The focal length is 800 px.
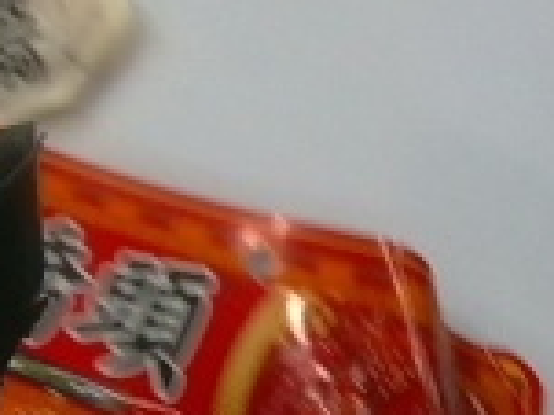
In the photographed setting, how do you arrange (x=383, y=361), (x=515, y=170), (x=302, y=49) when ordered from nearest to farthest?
1. (x=383, y=361)
2. (x=515, y=170)
3. (x=302, y=49)

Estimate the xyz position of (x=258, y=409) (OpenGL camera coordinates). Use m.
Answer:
(-0.005, -0.046, -0.188)

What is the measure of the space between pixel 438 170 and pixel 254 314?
0.291 feet

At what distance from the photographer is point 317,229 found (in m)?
0.203

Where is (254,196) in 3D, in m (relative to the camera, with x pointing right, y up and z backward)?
(-0.007, 0.004, -0.246)

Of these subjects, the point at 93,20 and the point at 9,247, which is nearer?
the point at 9,247

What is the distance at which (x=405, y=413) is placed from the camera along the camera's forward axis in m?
0.181

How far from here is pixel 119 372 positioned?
0.193 metres

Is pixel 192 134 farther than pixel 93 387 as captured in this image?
Yes

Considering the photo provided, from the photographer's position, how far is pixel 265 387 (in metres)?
0.190

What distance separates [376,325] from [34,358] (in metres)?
0.083

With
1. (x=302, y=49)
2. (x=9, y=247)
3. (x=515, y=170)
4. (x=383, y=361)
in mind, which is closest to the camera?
(x=9, y=247)

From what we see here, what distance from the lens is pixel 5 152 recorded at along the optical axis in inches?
3.38

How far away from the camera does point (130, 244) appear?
8.28 inches

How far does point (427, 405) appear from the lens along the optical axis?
0.594ft

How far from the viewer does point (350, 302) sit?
19.3 cm

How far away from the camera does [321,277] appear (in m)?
0.198

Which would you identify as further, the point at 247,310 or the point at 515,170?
the point at 515,170

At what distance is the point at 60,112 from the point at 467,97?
139 millimetres

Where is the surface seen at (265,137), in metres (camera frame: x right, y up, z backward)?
(-0.004, 0.023, -0.261)

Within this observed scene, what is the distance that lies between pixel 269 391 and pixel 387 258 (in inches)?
1.64

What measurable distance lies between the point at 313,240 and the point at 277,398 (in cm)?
3.9

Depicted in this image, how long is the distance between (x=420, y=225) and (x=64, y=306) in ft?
0.347
